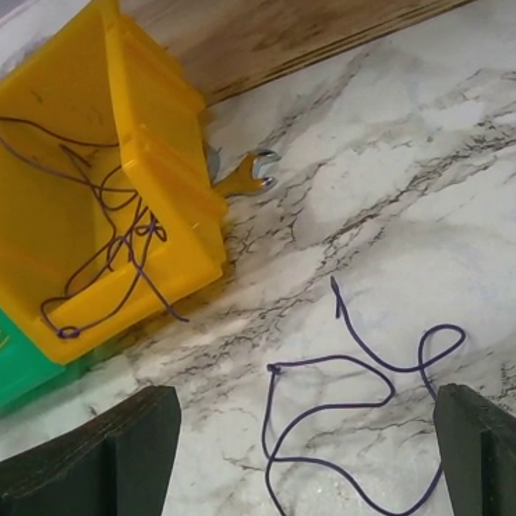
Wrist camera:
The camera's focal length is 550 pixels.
| forward gap from the gripper tips along the approach axis to the yellow bin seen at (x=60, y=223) (inches) | 7.7 |
| sideways offset of the yellow bin from fingertips (inches) | left by 6.5 |
| sideways alignment to the wooden board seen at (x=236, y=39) (inches) | left by 2.1 |
| the small wrench lateral position vs fingertips (inches) | left by 1.7 |
